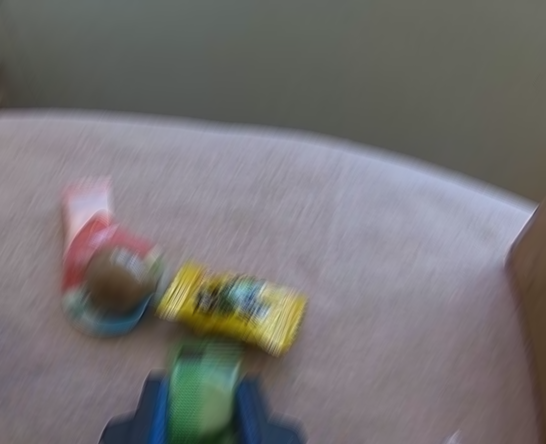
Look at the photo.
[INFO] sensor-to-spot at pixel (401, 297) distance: 16 cm
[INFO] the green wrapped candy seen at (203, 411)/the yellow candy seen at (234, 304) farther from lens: the yellow candy
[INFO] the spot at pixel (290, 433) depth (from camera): 9 cm
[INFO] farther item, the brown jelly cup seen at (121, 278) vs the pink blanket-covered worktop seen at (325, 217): the pink blanket-covered worktop
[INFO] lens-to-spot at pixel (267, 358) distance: 13 cm
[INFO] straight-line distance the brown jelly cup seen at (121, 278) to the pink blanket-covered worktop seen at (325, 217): 9 cm
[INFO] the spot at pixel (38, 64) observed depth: 56 cm
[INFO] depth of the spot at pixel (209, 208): 18 cm
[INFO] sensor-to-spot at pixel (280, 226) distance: 17 cm
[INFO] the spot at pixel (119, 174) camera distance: 19 cm
